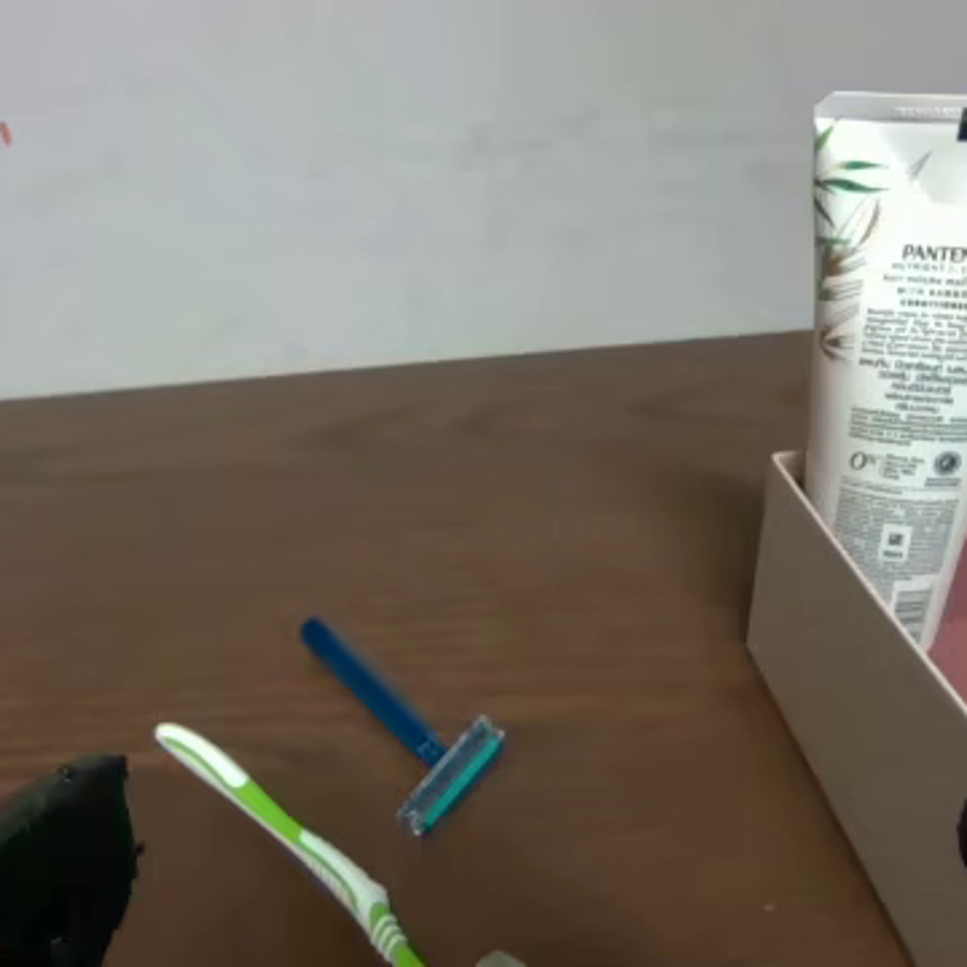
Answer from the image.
Query: If columns are counted from the image's left edge, is the blue razor at pixel (460, 764)'s column number minus the white Pantene tube at pixel (957, 175)'s negative or positive?
Result: Negative
Query: As the wrist camera sees it, which direction, right or left, brings the gripper toward contact with the toothbrush at pixel (192, 750)?
Result: Left
Query: Which way, right or left in the camera's view, would the blue razor at pixel (460, 764) move if kicked on the side turned away from the white Pantene tube at pixel (957, 175)?
Result: Right
